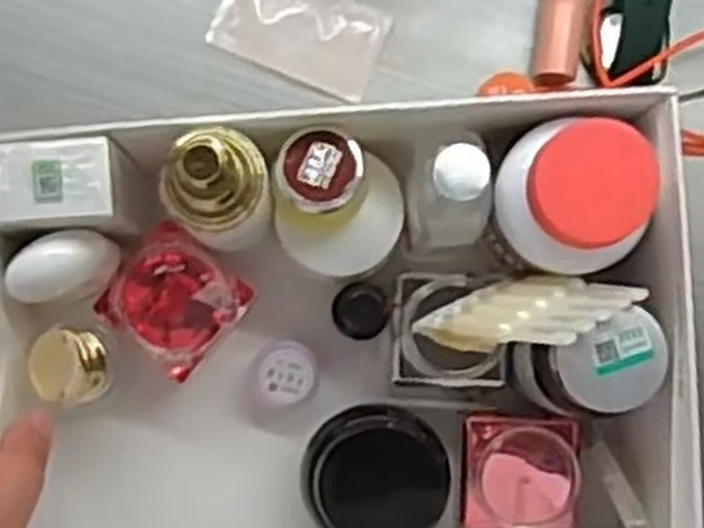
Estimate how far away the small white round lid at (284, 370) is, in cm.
52.6
